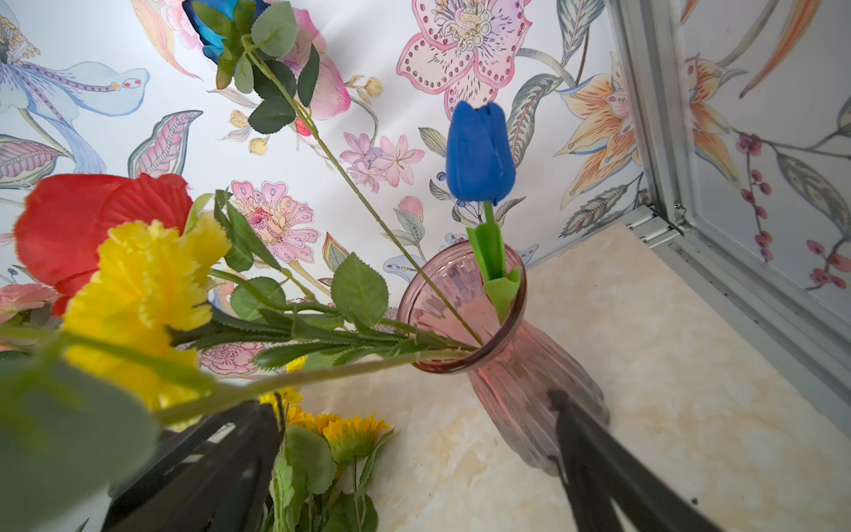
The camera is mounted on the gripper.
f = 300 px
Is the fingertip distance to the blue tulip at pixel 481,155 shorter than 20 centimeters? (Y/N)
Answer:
Y
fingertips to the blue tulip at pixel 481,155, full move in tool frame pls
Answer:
right: 2.8 centimeters, up: 6.5 centimeters, forward: 7.5 centimeters
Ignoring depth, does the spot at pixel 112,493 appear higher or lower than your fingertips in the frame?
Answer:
lower
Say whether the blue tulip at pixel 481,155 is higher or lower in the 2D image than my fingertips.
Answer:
higher
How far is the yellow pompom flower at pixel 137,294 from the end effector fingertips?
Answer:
9.5 centimeters
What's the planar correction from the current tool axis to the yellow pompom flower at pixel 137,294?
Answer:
left: 8.6 centimeters, up: 3.7 centimeters
